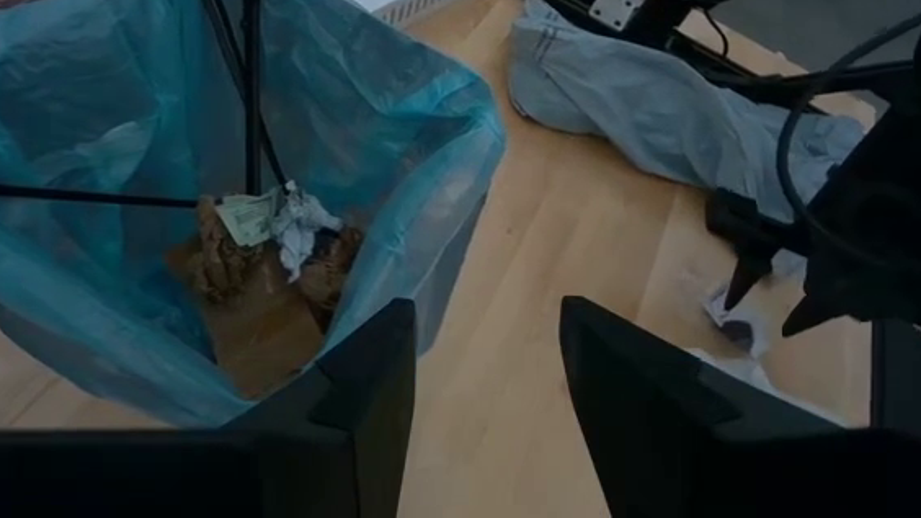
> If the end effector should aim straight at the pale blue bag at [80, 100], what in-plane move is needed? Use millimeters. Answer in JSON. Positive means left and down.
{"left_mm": 181, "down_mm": -28}
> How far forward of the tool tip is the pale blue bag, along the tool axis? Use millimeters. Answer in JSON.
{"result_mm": 152}
